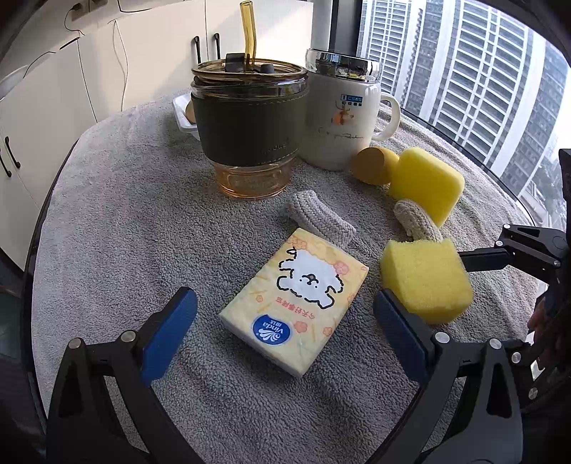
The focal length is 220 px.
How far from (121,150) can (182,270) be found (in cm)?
25.9

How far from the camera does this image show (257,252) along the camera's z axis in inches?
6.14

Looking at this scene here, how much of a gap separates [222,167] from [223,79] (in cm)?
6.9

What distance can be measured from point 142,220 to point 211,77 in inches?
5.40

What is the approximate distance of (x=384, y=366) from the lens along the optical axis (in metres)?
0.104

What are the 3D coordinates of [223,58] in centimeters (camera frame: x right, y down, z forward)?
(-18.3, -52.3, 51.1)

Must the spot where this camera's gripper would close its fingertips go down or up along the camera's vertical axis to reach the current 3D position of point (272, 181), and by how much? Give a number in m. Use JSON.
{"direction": "up", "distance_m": 0.073}

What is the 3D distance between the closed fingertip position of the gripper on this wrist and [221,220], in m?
0.078

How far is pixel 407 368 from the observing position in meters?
0.065

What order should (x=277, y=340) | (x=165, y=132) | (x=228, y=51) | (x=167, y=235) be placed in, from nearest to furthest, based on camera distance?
(x=277, y=340) → (x=167, y=235) → (x=165, y=132) → (x=228, y=51)

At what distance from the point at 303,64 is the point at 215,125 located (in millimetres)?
766

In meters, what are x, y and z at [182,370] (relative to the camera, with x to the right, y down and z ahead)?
(-0.059, 0.084, 0.100)

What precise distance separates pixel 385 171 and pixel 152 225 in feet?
0.705

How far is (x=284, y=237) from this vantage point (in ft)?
0.541

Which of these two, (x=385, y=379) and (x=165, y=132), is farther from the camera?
(x=165, y=132)

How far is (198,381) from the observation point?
97 mm

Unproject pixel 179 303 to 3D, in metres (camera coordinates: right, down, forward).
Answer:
(-0.049, 0.036, 0.092)

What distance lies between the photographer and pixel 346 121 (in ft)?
0.580

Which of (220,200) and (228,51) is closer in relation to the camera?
(220,200)

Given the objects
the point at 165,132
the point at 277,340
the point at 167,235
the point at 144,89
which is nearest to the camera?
the point at 277,340

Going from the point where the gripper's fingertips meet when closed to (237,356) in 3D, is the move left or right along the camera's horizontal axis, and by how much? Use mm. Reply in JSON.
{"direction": "left", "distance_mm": 26}

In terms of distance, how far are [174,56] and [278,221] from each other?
630 mm

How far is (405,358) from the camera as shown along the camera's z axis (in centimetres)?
6.9

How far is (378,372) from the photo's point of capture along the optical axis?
0.102m

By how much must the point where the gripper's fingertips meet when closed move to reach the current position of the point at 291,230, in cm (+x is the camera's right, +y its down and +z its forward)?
(0.6, -3.3, 3.9)

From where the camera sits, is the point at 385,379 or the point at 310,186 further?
the point at 310,186

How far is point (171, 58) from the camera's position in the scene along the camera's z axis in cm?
42.9
